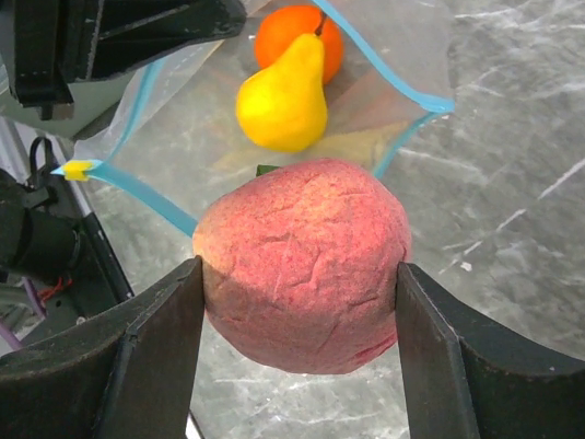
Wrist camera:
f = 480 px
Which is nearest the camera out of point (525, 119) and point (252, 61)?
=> Point (525, 119)
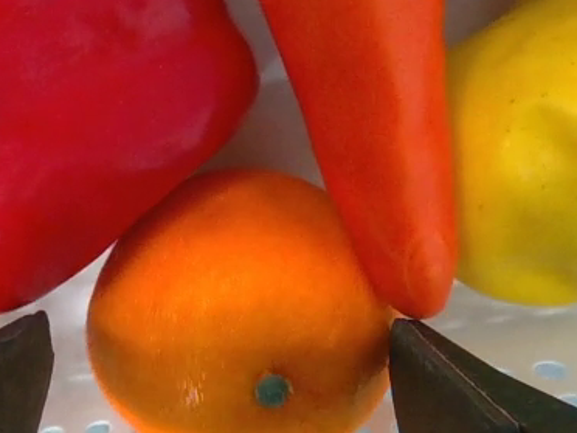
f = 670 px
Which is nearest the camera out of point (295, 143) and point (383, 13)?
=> Point (383, 13)
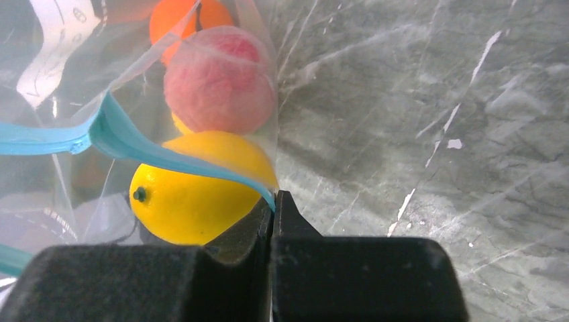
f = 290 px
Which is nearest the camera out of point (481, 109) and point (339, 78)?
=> Point (481, 109)
